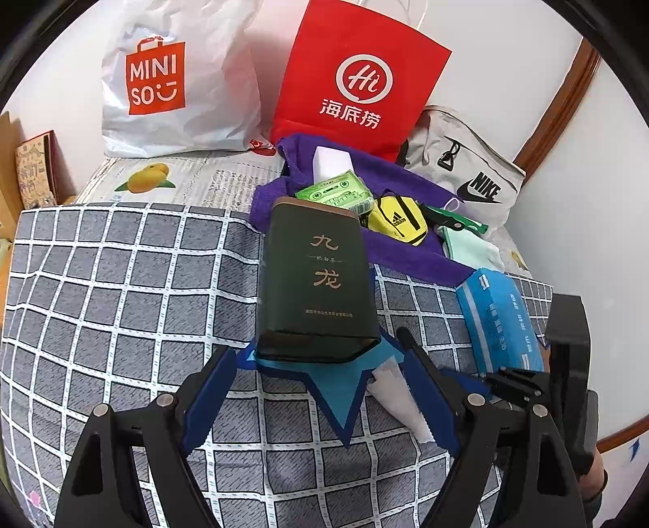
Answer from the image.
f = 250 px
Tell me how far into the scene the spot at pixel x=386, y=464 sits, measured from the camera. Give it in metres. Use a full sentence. The distance between the lens and the spot at pixel x=386, y=464 is 0.156 m.
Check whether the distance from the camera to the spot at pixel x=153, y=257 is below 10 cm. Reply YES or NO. NO
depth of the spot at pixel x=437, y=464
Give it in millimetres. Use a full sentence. The estimated depth of the spot at pixel x=437, y=464 from the camera is 165 mm.
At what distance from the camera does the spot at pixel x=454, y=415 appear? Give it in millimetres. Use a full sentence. The estimated depth of the spot at pixel x=454, y=415 from the camera is 64 mm.
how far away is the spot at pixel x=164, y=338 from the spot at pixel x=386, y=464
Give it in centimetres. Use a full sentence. The spot at pixel x=386, y=464 and the spot at pixel x=164, y=338 sit about 20.1 cm from each other.
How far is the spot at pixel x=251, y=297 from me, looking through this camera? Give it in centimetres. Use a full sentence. The spot at pixel x=251, y=297 lies at roughly 20.8 cm from the camera.
